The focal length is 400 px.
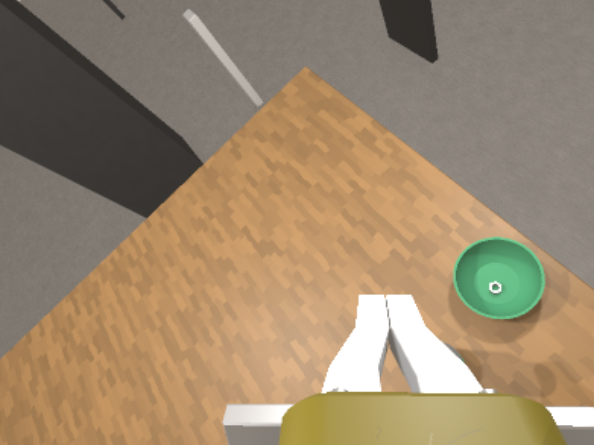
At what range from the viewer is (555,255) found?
4.080ft

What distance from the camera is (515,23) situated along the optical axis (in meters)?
1.61

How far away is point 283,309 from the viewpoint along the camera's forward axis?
0.58 metres

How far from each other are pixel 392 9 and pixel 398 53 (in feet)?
0.67

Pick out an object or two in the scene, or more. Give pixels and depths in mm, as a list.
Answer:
- bowl (500,269): 477 mm

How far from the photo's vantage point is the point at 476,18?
5.560 feet

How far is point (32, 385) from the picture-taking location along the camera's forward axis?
0.73 metres

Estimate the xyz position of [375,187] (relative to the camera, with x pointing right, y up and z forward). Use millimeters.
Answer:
(121, 52, 593)

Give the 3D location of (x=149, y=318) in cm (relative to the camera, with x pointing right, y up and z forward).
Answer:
(-24.3, -16.1, 67.9)

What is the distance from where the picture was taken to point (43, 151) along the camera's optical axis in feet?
5.11

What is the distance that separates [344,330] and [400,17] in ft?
5.01

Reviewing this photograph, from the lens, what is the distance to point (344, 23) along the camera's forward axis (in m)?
2.00

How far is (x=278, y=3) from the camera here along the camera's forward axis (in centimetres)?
226.2
